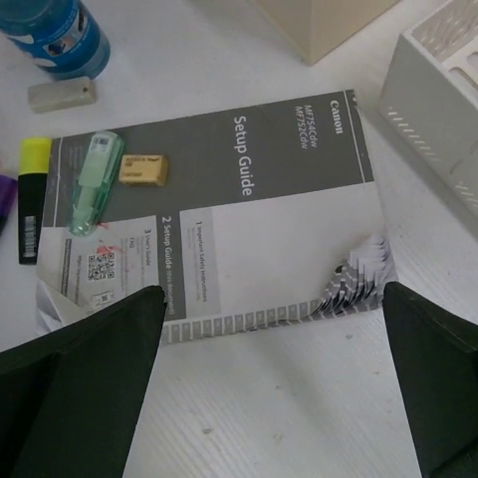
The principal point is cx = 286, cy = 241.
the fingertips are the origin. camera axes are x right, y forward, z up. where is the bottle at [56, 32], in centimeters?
[-17.1, 14.8, 17.9]

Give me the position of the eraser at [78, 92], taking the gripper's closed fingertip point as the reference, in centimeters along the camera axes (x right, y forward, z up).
[-17.4, 18.6, 14.8]

